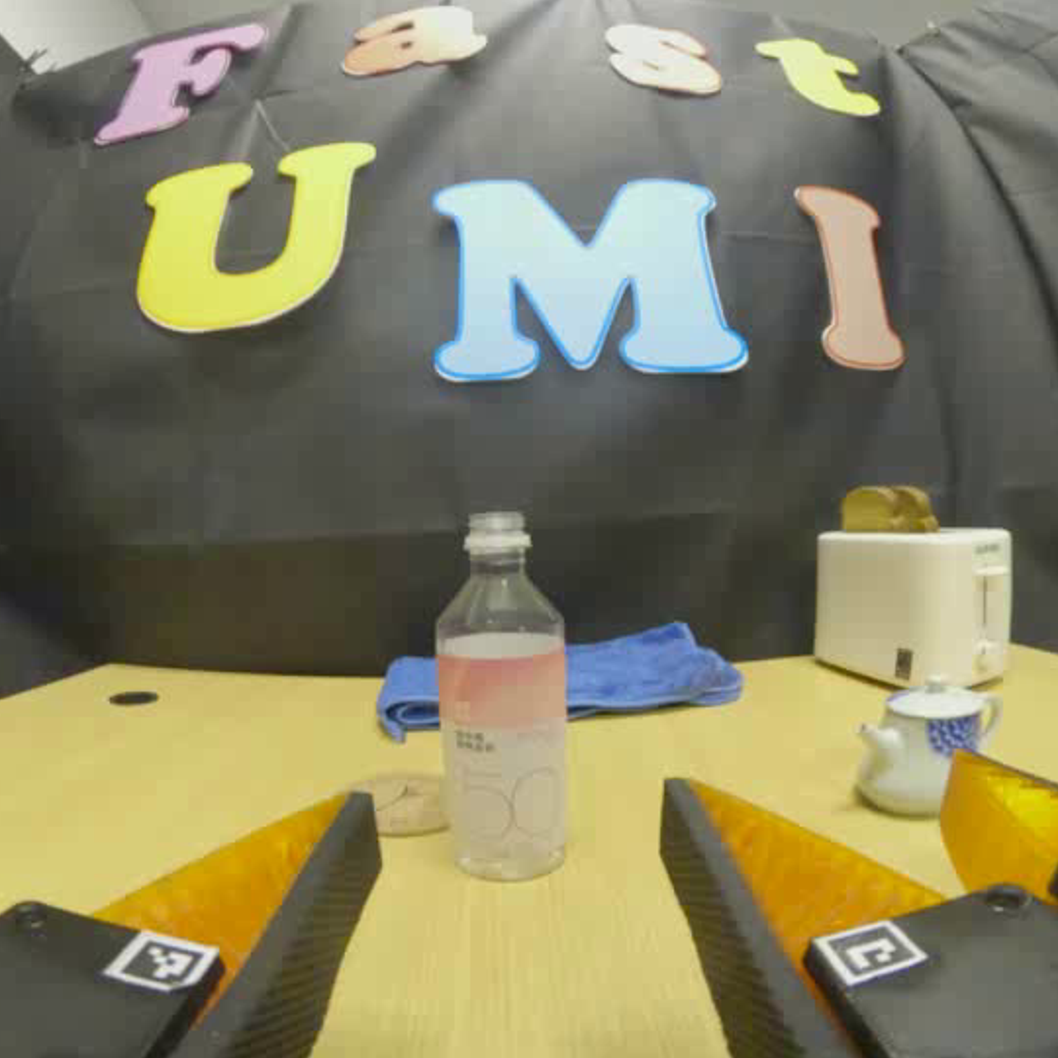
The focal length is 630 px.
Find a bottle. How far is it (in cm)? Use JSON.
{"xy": [496, 637], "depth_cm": 28.9}
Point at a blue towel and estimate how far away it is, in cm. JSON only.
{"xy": [635, 673], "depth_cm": 62.6}
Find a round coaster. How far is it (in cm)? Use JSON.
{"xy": [410, 814], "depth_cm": 37.5}
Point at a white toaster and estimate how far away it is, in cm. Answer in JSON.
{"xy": [915, 588], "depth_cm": 52.0}
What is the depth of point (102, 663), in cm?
76.5
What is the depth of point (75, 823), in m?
0.313
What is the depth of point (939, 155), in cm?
71.3
